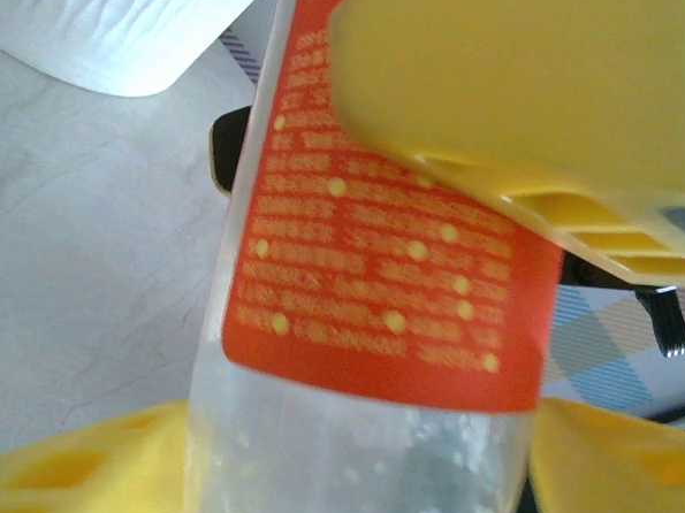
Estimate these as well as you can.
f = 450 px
Q: Break down the path from the hand to the orange-juice bottle into its three gripper-frame parts. Roughly is fine. Say it as you would aloud.
A: right by zero centimetres / up by three centimetres / back by two centimetres
